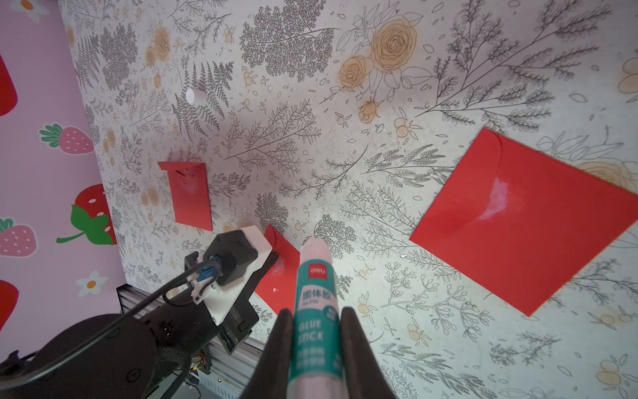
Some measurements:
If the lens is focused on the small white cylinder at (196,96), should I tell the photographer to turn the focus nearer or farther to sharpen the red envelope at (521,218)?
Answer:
Nearer.
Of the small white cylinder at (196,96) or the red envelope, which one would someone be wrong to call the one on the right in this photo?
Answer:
The small white cylinder.
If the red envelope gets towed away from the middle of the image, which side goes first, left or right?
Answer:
Right.
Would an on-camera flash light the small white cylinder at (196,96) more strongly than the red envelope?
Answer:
No.
